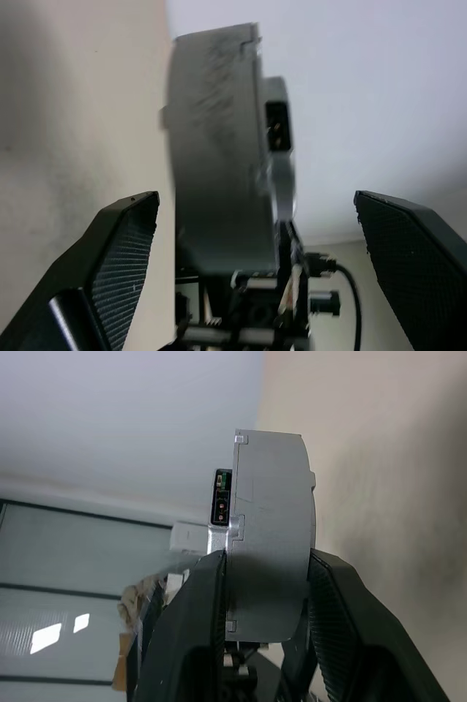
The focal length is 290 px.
For the thick silvery-grey round assembly at <272, 541> and pixel <198, 387>, whose distance to the camera is larger?
=> Pixel <198, 387>
how far away is pixel <297, 464> from the camera in this shot
=> 4.0 inches
Which sits closer to the camera, pixel <285, 453> or pixel <369, 464>, in this frame?
=> Pixel <285, 453>
Find the distance between pixel <284, 622> and the camera.
=> 3.8 inches
camera to pixel <212, 511> distance pls
=> 4.4 inches
Tell me the distance from the viewpoint to pixel <428, 569>.
=> 7.2 inches
What is the Euclidean distance between pixel <297, 464> and the thick silvery-grey round assembly at <272, 541>?
=> 1.2 inches
